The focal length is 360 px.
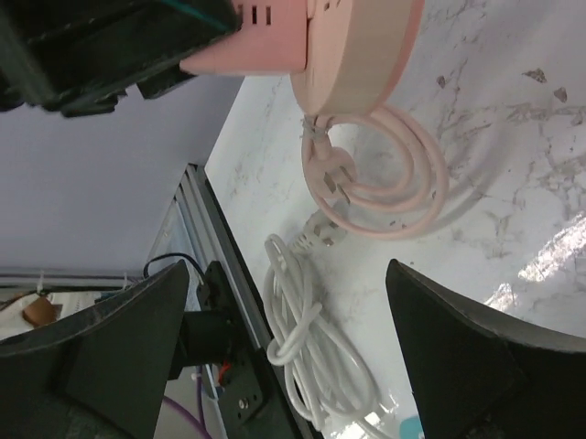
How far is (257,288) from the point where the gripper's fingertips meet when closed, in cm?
27.7

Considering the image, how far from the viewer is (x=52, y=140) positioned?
51.1 cm

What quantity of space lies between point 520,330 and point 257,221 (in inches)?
14.51

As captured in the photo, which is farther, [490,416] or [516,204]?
[516,204]

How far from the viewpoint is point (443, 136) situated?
254mm

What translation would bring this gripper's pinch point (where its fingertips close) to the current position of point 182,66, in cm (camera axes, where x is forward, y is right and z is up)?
(1.2, -4.7, 9.1)

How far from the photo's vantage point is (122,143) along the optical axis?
0.56 m

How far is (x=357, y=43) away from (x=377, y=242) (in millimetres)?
184

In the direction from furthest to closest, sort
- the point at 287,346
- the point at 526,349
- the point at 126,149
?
the point at 126,149 > the point at 287,346 > the point at 526,349

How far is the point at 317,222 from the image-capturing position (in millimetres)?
322

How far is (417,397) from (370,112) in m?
0.12

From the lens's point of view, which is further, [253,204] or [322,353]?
[253,204]

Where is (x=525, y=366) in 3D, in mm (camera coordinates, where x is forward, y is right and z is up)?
(61, 40, -25)

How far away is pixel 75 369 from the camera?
0.07 metres

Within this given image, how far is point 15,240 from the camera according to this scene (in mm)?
591

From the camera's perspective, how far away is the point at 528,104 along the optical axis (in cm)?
21.3

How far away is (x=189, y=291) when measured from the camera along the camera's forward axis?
56.3cm

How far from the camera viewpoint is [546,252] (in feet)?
0.65

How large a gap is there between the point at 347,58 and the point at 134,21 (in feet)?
0.29

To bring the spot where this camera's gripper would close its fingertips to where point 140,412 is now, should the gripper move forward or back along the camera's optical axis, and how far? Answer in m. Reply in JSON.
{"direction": "back", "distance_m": 0.047}

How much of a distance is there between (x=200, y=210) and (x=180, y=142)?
0.414 ft

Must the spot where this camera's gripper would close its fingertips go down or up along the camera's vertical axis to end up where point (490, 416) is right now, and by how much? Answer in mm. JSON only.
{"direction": "down", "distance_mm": 19}

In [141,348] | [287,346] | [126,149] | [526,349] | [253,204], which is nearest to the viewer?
[526,349]

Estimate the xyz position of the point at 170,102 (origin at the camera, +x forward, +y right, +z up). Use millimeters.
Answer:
(543, -184, 179)

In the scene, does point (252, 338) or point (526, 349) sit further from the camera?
point (252, 338)

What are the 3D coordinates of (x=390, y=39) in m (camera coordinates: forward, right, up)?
(0.131, 0.037, 0.067)

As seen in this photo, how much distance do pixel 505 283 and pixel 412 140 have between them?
0.10m
